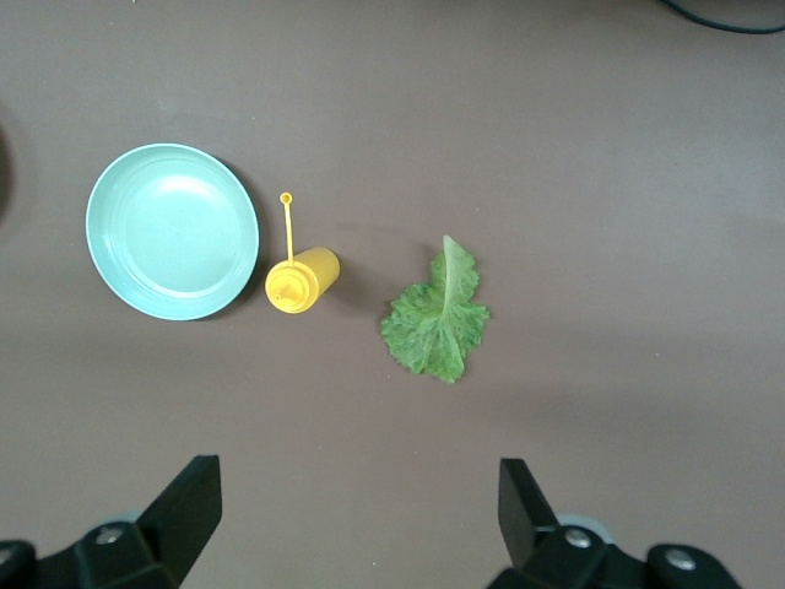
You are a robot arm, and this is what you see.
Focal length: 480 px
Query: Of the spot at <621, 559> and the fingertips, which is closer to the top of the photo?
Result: The fingertips
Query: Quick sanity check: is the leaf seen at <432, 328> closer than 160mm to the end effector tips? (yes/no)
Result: No
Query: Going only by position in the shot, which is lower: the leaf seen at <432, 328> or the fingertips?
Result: The fingertips
